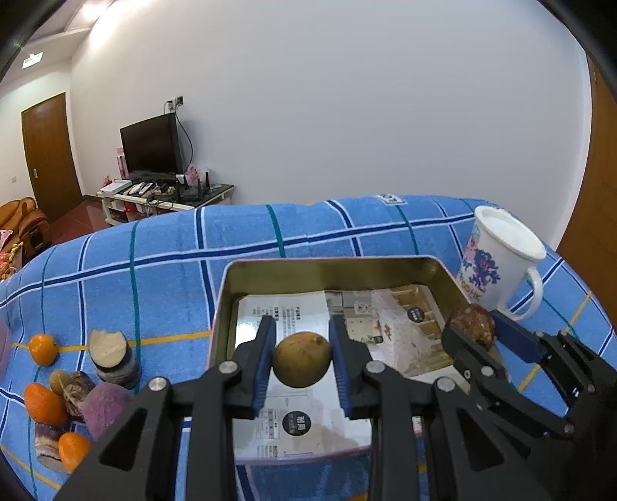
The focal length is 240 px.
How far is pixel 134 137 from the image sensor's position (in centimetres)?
132.2

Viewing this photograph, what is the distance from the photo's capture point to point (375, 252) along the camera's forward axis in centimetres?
24.4

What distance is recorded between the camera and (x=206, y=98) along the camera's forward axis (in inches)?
44.30

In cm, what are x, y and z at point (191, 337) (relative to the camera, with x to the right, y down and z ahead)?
(-9.8, 6.5, 18.6)

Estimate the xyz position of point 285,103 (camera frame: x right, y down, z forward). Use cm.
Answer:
(-8.2, -82.7, 101.0)

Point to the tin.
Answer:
(227, 293)

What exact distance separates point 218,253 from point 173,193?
1.34 metres

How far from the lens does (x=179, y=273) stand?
0.681ft

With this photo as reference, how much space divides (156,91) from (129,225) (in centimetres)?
185.1

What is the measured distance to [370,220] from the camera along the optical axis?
0.26 meters

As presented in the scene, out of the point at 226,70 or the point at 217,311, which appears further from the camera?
the point at 226,70

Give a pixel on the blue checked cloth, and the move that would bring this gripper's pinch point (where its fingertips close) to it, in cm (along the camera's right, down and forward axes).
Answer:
(162, 277), offset (-13.6, -2.1, 7.2)

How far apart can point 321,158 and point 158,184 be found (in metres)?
1.17

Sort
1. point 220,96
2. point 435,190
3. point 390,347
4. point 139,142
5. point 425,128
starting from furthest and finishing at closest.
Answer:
point 139,142 > point 220,96 > point 435,190 > point 425,128 > point 390,347

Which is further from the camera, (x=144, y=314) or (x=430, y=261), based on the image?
(x=430, y=261)

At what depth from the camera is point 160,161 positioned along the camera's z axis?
1.37 meters

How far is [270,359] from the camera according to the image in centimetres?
9.8

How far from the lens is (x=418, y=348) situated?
18.1 cm

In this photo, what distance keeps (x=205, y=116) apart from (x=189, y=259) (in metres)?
1.45
